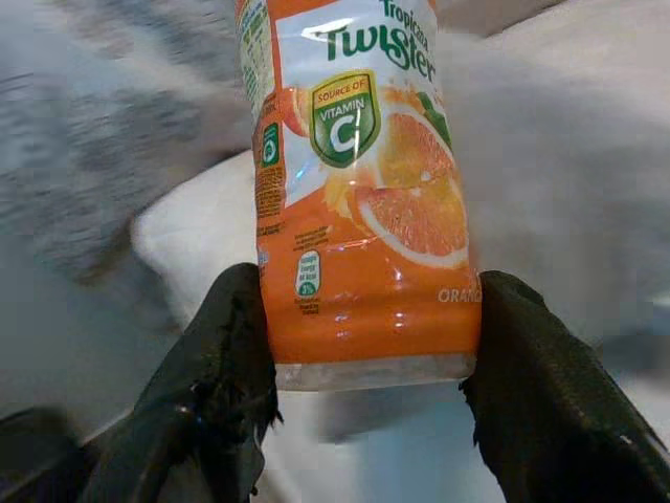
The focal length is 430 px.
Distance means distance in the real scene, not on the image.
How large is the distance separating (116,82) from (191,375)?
551mm

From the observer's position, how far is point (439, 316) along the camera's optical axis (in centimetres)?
7.6

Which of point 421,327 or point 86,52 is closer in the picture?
point 421,327

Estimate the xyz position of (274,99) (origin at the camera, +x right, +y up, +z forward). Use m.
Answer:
(-0.013, 0.032, 0.094)

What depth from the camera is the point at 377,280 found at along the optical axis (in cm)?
7.5

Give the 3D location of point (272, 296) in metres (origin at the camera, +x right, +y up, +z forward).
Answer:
(-0.012, -0.009, 0.082)

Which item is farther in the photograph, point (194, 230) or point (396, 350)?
point (194, 230)

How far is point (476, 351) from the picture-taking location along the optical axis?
8.2 cm

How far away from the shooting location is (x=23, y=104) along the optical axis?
47.4 centimetres

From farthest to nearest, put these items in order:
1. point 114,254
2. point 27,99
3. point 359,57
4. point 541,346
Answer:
point 114,254
point 27,99
point 359,57
point 541,346

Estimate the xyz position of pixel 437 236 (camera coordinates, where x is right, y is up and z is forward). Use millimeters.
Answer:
(19, 2, 80)

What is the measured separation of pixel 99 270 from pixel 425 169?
583 millimetres

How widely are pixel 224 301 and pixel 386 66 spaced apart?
0.06 meters

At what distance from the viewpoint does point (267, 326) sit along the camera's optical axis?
8.2 cm

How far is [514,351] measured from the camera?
0.07m

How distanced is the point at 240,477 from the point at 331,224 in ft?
0.15

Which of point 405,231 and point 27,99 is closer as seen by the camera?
point 405,231

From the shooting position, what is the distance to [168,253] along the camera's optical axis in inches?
20.14

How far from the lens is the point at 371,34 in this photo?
0.09 metres

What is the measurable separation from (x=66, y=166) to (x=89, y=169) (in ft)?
0.08

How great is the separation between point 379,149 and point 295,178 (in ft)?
0.06

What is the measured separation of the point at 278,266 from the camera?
8.3 cm

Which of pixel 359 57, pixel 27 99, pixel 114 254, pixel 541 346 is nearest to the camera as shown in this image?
pixel 541 346
